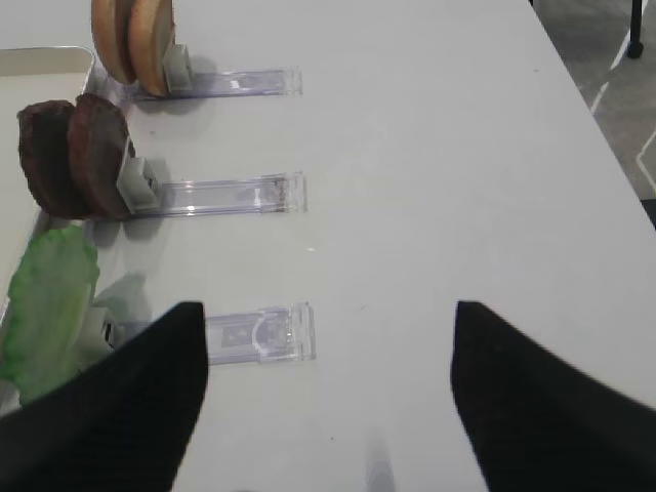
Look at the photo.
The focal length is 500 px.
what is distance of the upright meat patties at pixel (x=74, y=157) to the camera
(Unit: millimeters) 328 mm.
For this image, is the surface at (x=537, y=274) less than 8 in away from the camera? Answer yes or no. No.
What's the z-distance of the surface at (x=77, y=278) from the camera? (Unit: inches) 11.9 in.
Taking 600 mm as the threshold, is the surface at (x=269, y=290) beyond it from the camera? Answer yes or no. No.
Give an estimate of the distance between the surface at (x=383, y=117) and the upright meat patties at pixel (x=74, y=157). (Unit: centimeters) 26.6 cm.
